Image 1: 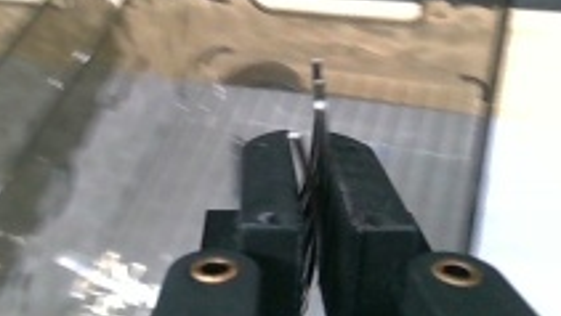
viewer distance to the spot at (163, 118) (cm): 28.9
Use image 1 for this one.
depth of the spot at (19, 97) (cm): 24.2
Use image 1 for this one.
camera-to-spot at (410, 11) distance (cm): 26.1
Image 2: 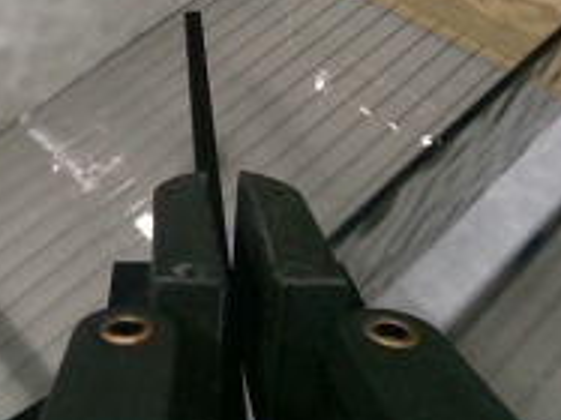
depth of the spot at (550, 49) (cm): 17.3
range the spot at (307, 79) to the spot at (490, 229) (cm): 8.9
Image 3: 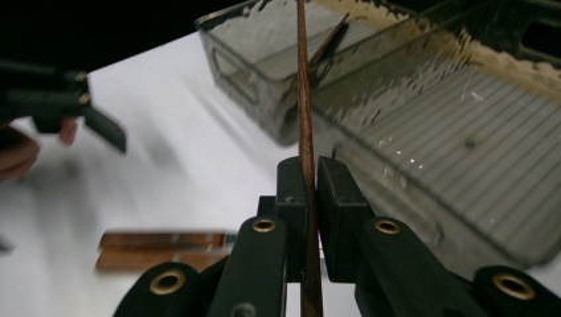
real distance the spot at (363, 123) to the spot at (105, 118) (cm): 22.1
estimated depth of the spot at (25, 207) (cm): 26.0
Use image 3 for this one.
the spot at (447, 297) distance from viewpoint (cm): 4.6
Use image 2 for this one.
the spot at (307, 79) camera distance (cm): 26.5
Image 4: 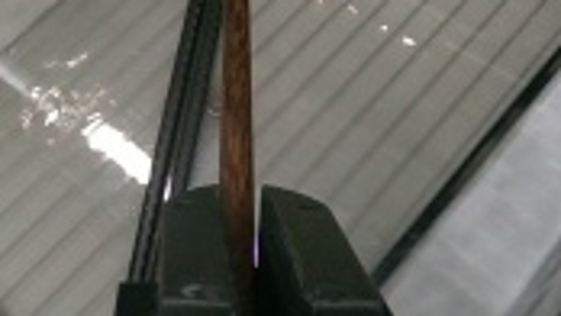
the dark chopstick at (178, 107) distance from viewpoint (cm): 22.5
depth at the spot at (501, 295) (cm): 20.5
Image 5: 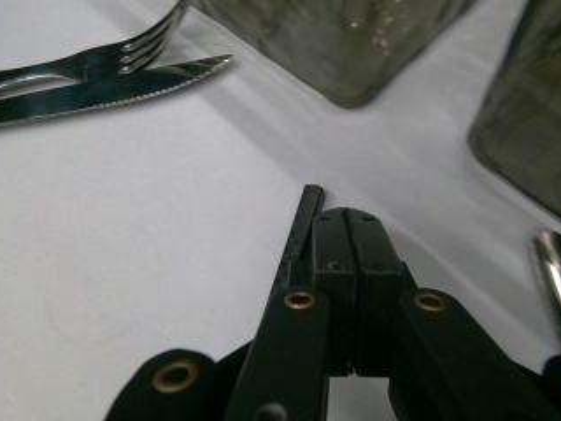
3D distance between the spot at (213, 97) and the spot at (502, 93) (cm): 9.9
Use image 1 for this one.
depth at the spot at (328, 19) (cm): 27.9
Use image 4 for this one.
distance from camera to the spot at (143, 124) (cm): 22.3
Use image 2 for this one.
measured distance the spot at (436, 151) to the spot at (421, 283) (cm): 7.7
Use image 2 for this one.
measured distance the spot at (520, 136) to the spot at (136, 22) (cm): 15.5
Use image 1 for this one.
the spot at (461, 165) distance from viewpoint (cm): 25.6
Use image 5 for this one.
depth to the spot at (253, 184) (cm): 12.7
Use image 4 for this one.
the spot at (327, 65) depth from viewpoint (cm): 23.8
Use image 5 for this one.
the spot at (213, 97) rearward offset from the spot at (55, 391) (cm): 3.4
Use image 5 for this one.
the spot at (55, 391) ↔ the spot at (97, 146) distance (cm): 8.4
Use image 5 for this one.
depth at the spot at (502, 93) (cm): 8.9
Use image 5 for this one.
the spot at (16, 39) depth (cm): 18.5
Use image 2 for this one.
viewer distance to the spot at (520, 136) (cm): 22.3
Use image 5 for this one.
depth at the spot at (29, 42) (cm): 18.2
